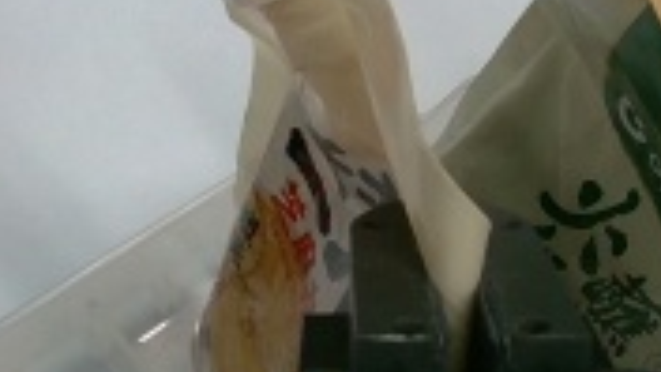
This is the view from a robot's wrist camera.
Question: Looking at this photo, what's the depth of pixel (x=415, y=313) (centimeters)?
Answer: 8.1

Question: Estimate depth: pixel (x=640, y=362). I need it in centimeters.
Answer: 19.4

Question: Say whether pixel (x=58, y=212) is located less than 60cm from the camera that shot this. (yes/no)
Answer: Yes.

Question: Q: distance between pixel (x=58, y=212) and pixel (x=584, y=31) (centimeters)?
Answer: 17.6

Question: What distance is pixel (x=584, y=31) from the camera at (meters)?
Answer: 0.178

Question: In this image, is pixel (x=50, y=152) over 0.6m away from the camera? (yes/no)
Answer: No.

